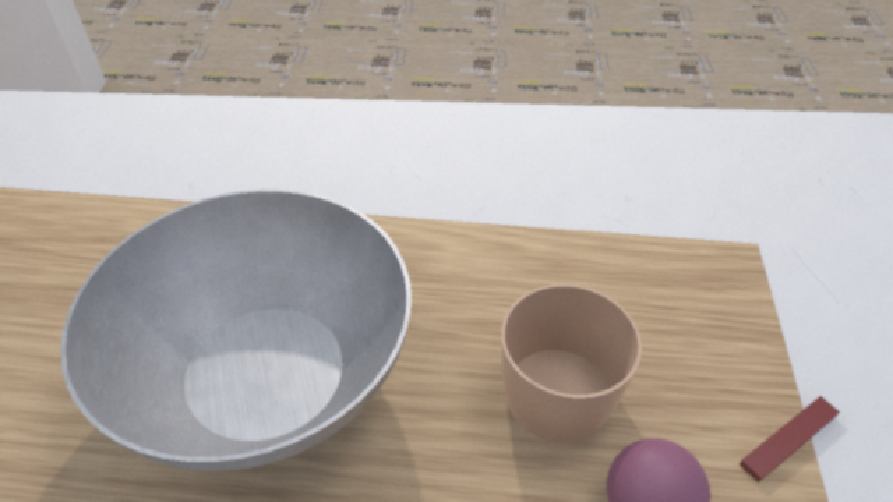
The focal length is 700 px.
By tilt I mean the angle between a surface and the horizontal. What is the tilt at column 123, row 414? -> 57°
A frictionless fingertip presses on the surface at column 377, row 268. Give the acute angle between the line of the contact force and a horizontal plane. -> 27°
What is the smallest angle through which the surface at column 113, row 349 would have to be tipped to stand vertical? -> 34°
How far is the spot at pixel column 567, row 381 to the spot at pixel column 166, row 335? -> 8 inches
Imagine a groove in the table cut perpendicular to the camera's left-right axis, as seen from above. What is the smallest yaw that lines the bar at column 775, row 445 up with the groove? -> 55°
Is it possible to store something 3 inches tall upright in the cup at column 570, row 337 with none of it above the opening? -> nope
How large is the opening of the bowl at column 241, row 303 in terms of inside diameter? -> 6 inches
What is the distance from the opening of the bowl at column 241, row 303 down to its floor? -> 2 inches
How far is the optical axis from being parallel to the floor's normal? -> 43°
